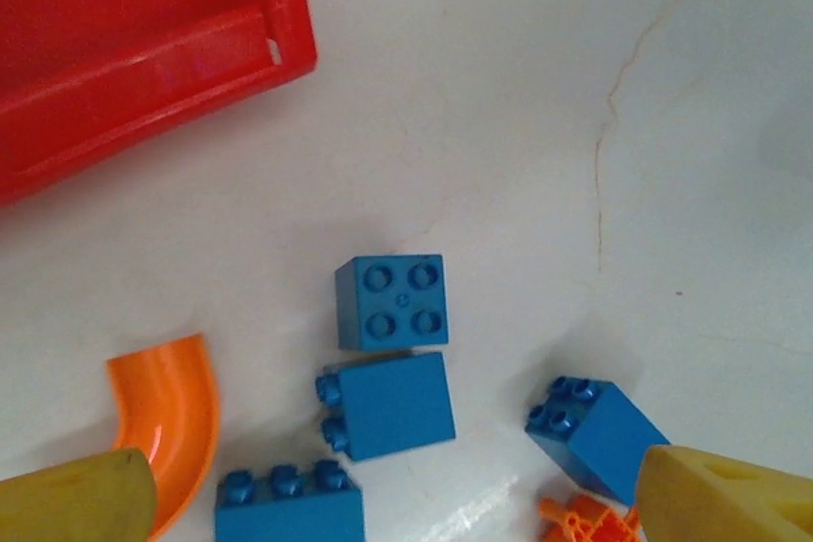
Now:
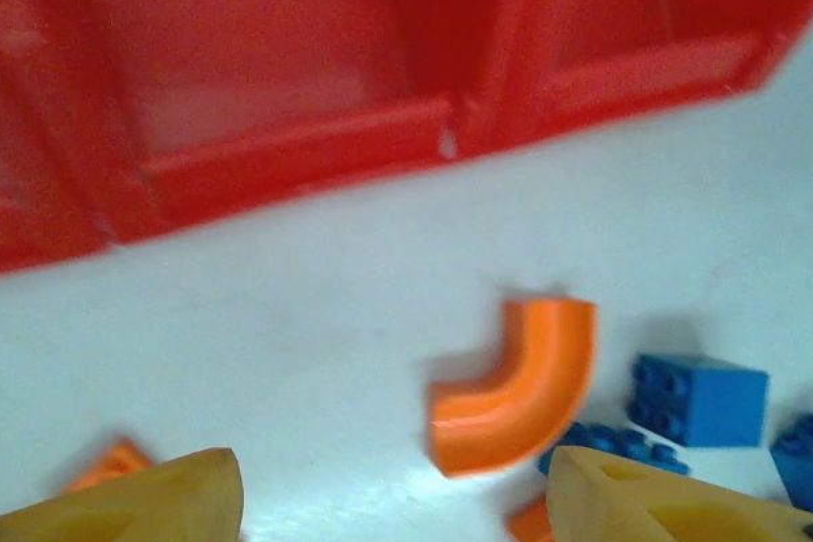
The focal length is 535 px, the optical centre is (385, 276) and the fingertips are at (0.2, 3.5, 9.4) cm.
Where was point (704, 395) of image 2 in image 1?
[358, 397]
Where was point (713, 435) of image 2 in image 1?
[387, 439]
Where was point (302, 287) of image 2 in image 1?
out of view
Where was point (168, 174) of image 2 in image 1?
out of view
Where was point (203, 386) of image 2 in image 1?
out of view
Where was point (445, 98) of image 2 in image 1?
out of view
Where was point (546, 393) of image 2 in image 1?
[185, 445]
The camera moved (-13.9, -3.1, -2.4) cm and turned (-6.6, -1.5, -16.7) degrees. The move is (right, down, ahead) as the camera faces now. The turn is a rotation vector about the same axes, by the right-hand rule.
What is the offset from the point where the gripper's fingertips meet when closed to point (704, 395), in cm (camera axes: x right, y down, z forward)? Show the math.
Same point in image 1: (358, 397)
Lens distortion: small
Without the rotation = (358, 397) rotated by (6.6, 1.5, 16.7) degrees = (348, 324)
Shift in x = 348 - 704 = -356 px
Pixels from centre = 348 - 385 = -37 px
Depth = (focal length * move right - pixels from centre * move ahead) / shift = (535 * (-13.9) - (-37) * (-2.4)) / (-356) = (-7436.5 - 88.8) / (-356) = -7525.3 / (-356) = 21.1 cm
Right of the camera: about 12.7 cm
Down from the camera: about 4.8 cm
Offset = (right, down, depth) - fingertips = (12.7, 4.8, 21.1) - (0.2, 3.5, 9.4) = (12.5, 1.3, 11.7) cm
Between the fingers? no
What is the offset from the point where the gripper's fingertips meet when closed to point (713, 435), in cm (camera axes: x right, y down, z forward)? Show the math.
Same point in image 1: (387, 439)
Lens distortion: small
Without the rotation = (387, 439) rotated by (6.6, 1.5, 16.7) degrees = (364, 370)
Shift in x = 364 - 713 = -349 px
Pixels from centre = 364 - 385 = -21 px
Depth = (focal length * move right - pixels from centre * move ahead) / shift = (535 * (-13.9) - (-21) * (-2.4)) / (-349) = (-7436.5 - 50.4) / (-349) = -7486.9 / (-349) = 21.5 cm
Right of the camera: about 13.4 cm
Down from the camera: about 6.5 cm
Offset = (right, down, depth) - fingertips = (13.4, 6.5, 21.5) - (0.2, 3.5, 9.4) = (13.2, 3.0, 12.1) cm
Between the fingers? no
